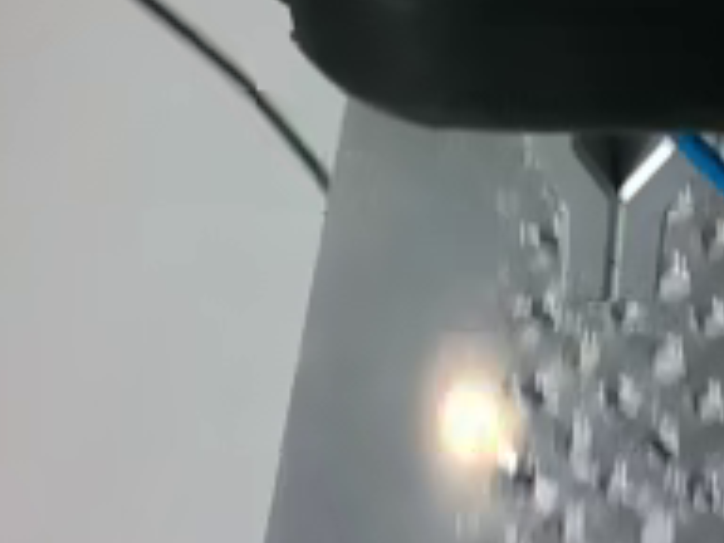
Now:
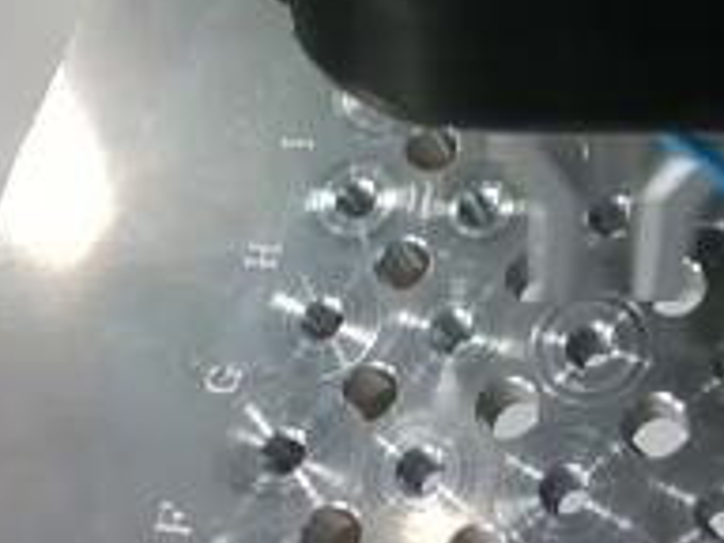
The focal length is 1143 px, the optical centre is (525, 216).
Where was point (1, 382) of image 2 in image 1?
[319, 531]
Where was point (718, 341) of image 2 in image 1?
out of view
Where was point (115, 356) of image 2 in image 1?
[391, 510]
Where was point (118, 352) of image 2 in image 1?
[393, 507]
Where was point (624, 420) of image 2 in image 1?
out of view
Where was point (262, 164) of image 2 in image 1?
[465, 370]
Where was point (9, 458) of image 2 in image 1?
out of view
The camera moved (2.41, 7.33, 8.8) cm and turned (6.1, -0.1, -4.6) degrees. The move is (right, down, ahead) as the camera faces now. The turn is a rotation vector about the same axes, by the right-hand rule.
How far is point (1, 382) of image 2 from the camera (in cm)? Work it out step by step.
Same point in image 1: (319, 531)
Lens distortion: small
Corrected for the turn = (319, 531) rotated by (-6.1, 0.1, 4.6) degrees = (283, 648)
Parallax in x = 283 − 1 = 282 px
Pixels from centre = 283 − 525 = -242 px
Depth = (focal length × move right − pixels from centre × move ahead) ÷ parallax = (1143 × 2.41 − (-242) × 8.8) ÷ 282 = (2754.63 − (-2129.6)) ÷ 282 = 4884.23 ÷ 282 = 17.3 cm
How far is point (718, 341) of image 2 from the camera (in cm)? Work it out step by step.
Same point in image 1: out of view, so can't triangulate
Depth by eye ≈ 15.4 cm
